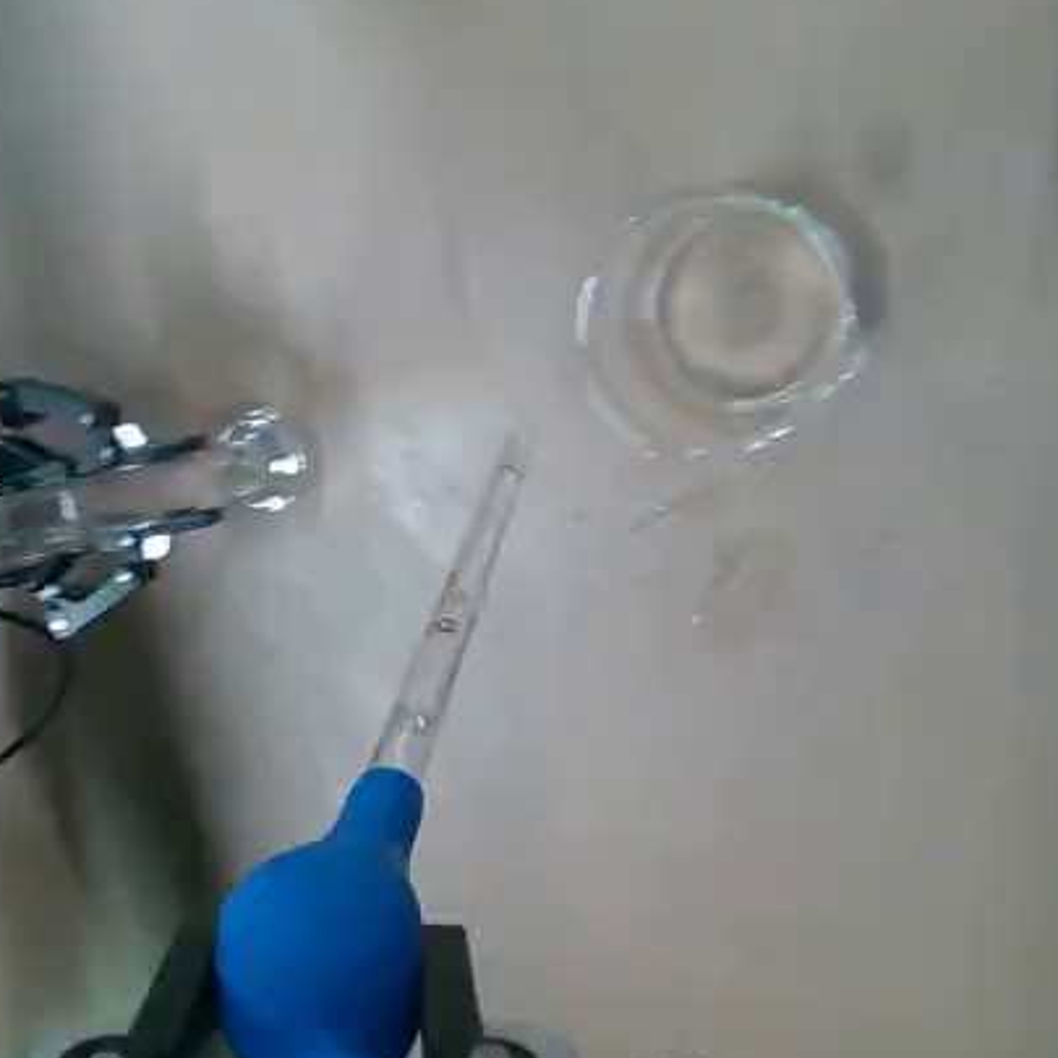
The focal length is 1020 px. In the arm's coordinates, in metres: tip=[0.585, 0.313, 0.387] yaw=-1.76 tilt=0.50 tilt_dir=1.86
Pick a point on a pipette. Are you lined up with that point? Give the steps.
Pipette: at (330, 954)
Where the gripper would land: (326, 970)
Gap right in the picture ≈ 0.009 m
Gap up in the picture ≈ 0.016 m
Picture right, in the arm's axes = (cos(yaw), sin(yaw)) = (cos(-1.76), sin(-1.76)) = (-0.188, -0.982)
Picture up, in the arm's axes = (-sin(yaw), cos(yaw)) = (0.982, -0.188)
Move = gap right · picture right + gap up · picture up = 0.009 · (-0.188, -0.982) + 0.016 · (0.982, -0.188) = (0.014, -0.012) m
New position = tip + move = (0.585, 0.313) + (0.014, -0.012) = (0.599, 0.301) m
Distance to move = √(0.014² + (-0.012)²) = 0.018 m
Lined up (within 0.02 m)? 0.018 < 0.02, so yes
